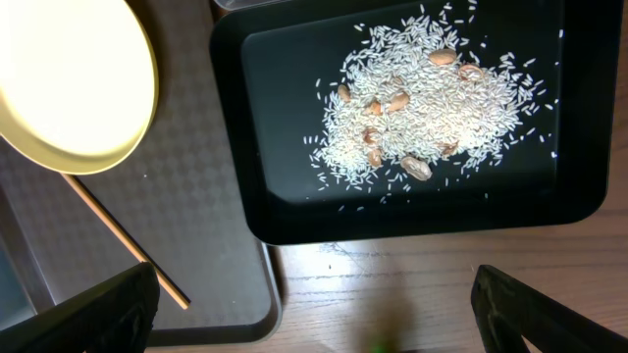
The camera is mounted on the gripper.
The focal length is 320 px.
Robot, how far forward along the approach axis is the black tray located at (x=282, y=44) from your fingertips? 8.4 inches
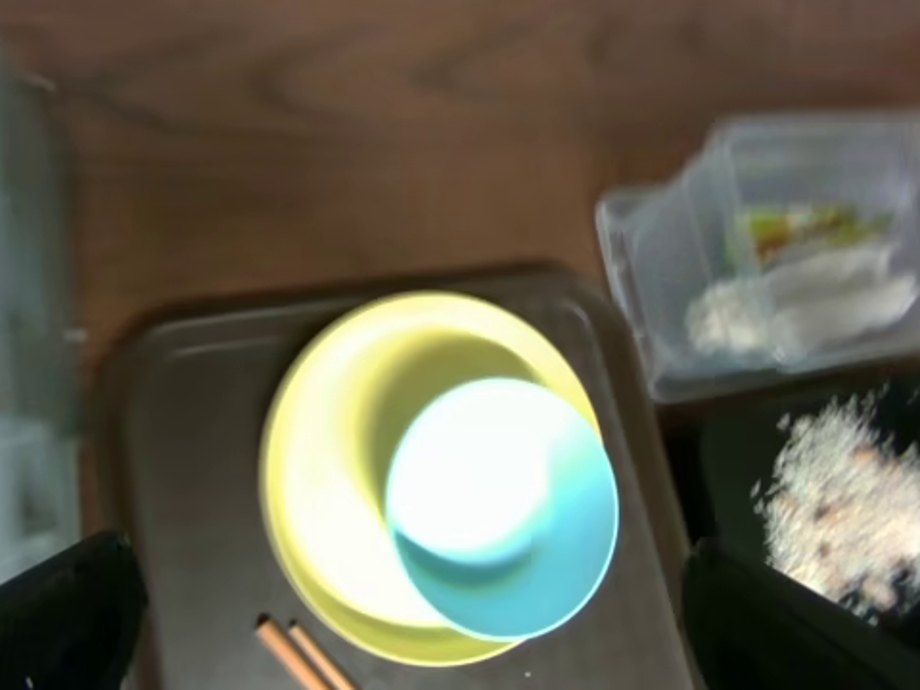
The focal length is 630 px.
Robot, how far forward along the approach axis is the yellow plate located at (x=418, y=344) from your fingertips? 9.4 inches
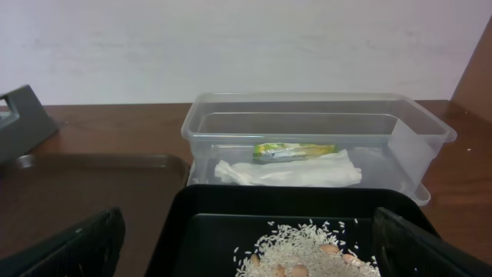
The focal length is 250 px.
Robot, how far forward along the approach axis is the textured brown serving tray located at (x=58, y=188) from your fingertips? 8.5 inches
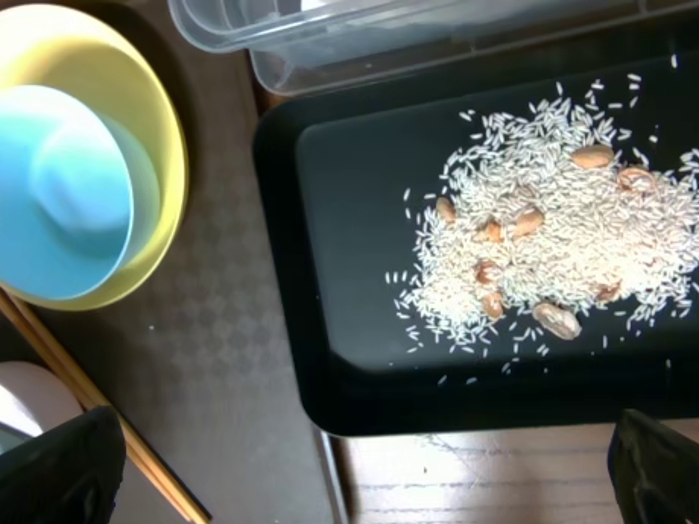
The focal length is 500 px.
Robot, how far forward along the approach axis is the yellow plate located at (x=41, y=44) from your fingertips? 10.3 inches
